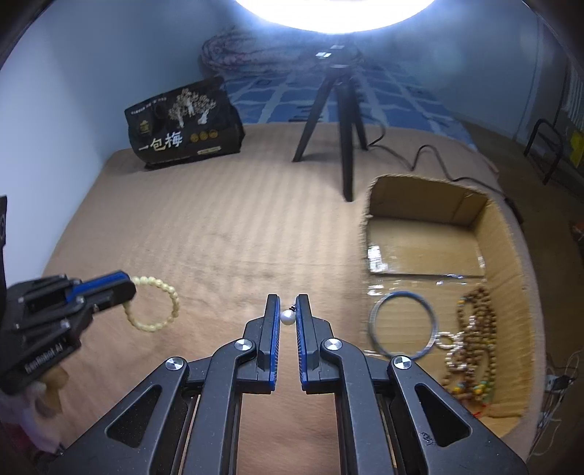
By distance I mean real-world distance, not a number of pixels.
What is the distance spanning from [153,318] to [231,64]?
1.037 meters

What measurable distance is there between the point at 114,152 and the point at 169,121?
1.156 feet

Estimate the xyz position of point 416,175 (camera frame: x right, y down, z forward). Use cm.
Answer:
(20.4, -10.7, 30.2)

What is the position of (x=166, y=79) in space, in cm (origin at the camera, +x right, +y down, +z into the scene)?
(-47.5, -63.9, 60.9)

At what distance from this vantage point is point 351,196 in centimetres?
29.1

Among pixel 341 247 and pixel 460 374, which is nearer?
pixel 460 374

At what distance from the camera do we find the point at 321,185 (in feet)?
1.019

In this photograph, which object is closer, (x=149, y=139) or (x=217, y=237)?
(x=217, y=237)

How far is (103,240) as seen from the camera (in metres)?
0.312

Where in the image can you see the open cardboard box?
(511, 292)

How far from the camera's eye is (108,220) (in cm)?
34.1

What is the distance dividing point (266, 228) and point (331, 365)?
218 mm

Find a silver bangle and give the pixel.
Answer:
(403, 323)

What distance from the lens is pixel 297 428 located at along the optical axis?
14.7cm

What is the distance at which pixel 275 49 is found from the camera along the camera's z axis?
0.695 m

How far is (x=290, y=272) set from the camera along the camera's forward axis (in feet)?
0.780

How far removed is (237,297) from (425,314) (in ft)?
0.640

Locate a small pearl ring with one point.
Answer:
(451,340)

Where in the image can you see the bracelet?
(157, 305)

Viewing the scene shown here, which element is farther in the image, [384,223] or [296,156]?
[296,156]

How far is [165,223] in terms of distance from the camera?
308 mm
